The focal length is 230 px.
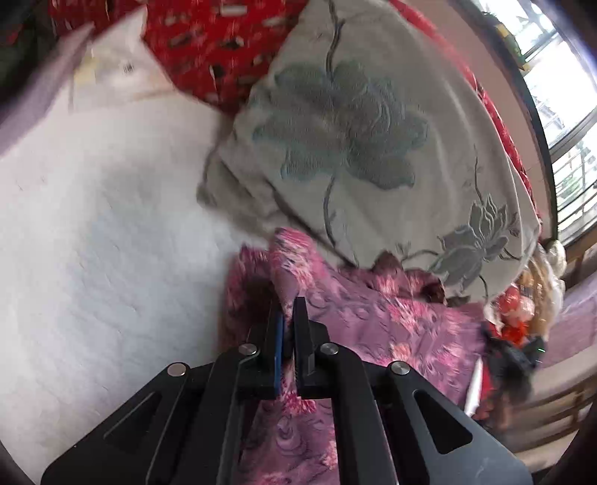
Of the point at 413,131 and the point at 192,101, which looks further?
the point at 192,101

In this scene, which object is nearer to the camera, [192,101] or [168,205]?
[168,205]

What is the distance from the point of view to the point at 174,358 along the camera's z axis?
12.6 cm

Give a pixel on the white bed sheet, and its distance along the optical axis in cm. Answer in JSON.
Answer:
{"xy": [93, 243], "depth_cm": 12.1}

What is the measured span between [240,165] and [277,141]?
0.04 metres

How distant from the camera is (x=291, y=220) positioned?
0.677 ft

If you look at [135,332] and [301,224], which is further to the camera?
[301,224]

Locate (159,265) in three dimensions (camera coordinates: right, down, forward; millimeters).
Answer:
(-95, 15, 146)

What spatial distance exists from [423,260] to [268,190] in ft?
0.67

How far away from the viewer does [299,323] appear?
0.313ft

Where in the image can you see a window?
[560, 75]

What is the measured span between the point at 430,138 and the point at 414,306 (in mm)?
158

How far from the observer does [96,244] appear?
122 mm

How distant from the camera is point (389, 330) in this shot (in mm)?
155

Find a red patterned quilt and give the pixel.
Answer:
(209,49)

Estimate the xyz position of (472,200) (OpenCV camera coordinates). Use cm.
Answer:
(21.6, -5.4, 20.8)

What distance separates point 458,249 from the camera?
0.25m

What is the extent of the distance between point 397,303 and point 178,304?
172 mm

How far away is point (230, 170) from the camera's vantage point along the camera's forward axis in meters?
0.18

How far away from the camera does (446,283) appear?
285 mm
